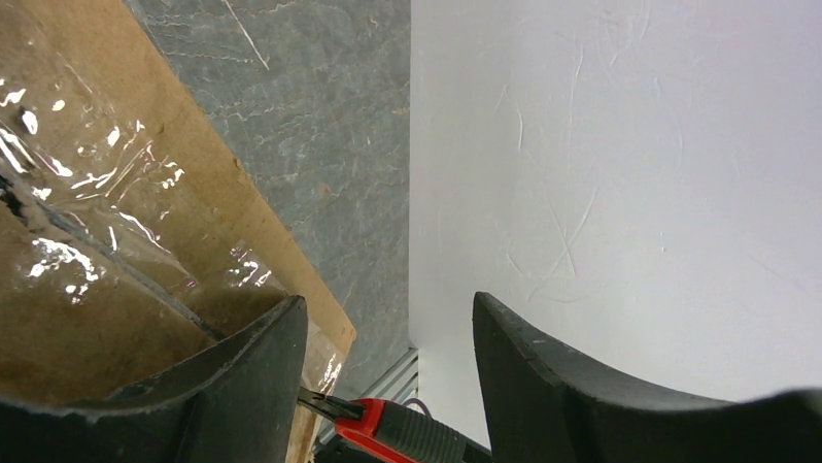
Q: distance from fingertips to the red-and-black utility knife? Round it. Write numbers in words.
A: four centimetres
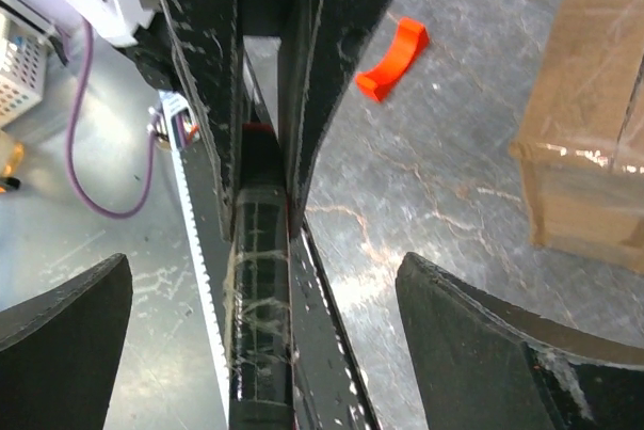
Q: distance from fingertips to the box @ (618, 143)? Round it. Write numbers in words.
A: sixteen centimetres
